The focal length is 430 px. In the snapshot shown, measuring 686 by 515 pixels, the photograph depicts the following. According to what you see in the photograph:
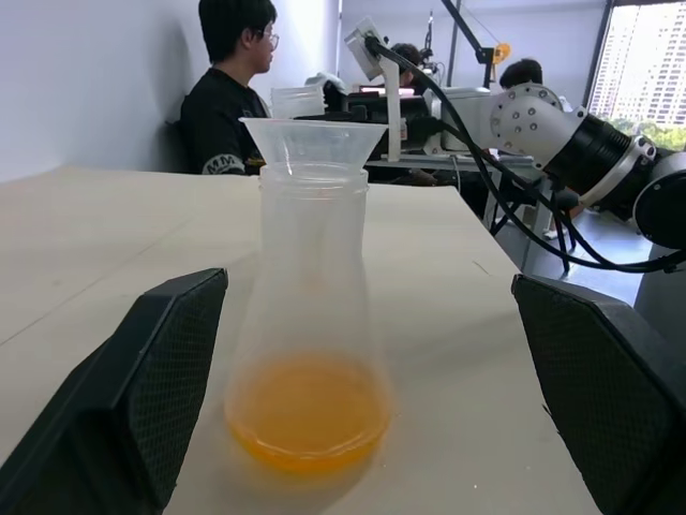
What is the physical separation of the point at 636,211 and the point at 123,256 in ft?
1.463

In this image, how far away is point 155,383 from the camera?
0.063 metres

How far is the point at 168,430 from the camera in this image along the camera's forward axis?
0.068 m

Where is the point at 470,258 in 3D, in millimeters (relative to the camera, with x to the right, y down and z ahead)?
(133, 0, 440)

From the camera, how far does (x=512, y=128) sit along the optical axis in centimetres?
32.7

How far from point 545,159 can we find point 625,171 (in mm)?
56

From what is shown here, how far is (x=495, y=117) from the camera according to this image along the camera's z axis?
1.081 ft

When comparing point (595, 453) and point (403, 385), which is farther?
point (403, 385)

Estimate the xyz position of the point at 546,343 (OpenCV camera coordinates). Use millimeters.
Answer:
(41, 17, 85)

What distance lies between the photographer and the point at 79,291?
342 mm

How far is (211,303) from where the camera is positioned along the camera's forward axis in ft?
0.290

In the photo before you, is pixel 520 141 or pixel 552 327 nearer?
pixel 552 327

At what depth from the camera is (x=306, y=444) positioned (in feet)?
0.636

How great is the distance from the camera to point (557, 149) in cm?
32.2

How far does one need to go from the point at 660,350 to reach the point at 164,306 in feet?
0.259

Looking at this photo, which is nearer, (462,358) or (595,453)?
(595,453)

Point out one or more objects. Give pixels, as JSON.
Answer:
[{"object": "funnel", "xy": [313, 140]}]
